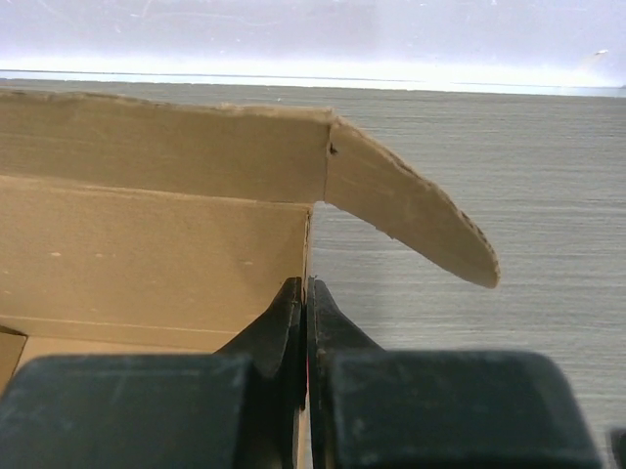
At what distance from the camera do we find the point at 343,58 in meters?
0.433

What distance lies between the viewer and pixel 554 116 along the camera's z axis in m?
0.430

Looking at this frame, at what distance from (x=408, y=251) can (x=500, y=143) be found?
170 millimetres

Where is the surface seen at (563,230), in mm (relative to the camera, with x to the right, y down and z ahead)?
(255, -9, 379)

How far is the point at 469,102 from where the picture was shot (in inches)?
17.19

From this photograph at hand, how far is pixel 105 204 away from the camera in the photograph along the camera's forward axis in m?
0.138

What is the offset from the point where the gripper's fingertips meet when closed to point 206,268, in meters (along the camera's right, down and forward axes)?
(-0.044, -0.004, 0.028)

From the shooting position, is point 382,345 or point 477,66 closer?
point 382,345

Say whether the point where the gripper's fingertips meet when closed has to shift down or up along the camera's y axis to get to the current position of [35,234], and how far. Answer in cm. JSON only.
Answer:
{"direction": "up", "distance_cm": 2.0}

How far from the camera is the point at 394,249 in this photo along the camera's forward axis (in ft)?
1.213

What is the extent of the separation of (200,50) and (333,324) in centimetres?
42.7

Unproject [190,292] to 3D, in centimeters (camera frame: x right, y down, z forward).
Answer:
(-6.3, 2.9, 20.6)

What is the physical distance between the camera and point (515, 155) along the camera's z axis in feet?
1.348

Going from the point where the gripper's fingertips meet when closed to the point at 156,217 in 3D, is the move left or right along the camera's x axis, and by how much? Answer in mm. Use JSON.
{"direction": "left", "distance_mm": 55}

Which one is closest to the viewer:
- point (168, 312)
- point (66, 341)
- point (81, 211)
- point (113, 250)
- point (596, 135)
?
point (81, 211)

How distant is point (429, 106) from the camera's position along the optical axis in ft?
1.422

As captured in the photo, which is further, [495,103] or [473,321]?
[495,103]

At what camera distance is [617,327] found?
0.344 m

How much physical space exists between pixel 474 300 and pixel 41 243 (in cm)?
33.3

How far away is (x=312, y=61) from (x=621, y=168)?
1.166 feet

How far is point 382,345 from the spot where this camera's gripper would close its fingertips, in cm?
21.3

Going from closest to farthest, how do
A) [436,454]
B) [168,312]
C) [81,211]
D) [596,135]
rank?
[436,454], [81,211], [168,312], [596,135]

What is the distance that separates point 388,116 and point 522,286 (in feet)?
0.735

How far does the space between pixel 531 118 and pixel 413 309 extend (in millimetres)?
266

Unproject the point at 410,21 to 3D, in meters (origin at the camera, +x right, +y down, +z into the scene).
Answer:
(0.104, -0.222, 0.388)

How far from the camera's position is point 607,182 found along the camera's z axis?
400 mm
